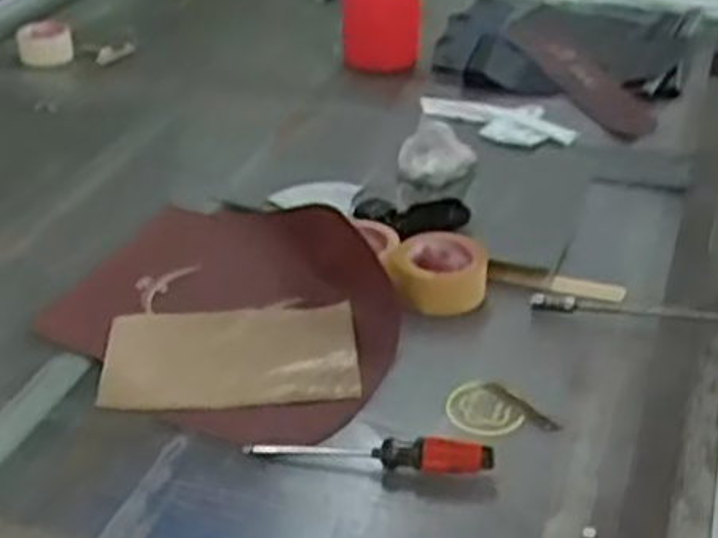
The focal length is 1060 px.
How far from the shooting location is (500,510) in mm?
949

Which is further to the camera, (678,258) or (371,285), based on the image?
(678,258)

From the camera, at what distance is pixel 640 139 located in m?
1.506

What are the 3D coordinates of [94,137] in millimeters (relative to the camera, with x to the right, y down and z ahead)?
(-389, -193, 1579)

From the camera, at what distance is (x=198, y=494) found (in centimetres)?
96.4

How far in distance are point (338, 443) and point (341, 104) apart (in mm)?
706

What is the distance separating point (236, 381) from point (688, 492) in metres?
0.453

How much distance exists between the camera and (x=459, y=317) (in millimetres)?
1161

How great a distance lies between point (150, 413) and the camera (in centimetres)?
104.1

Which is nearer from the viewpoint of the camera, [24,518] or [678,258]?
[24,518]

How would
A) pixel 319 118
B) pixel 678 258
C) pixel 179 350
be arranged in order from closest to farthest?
pixel 179 350 → pixel 678 258 → pixel 319 118

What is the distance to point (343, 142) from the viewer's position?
1.583 meters

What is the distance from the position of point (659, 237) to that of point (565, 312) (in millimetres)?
302

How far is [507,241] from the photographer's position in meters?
1.429

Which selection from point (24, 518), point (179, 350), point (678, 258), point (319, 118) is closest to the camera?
point (24, 518)

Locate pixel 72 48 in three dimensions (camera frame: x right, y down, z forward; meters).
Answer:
(-0.455, -0.351, 1.712)

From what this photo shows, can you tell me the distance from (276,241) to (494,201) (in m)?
0.340

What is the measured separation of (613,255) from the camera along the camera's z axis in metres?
1.393

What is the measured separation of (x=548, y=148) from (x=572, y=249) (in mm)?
172

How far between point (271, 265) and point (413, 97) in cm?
45.3

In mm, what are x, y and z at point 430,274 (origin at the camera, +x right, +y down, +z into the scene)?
(80, 6, 1170)

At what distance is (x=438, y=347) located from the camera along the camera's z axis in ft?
3.640

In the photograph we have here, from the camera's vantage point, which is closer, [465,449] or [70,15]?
[465,449]
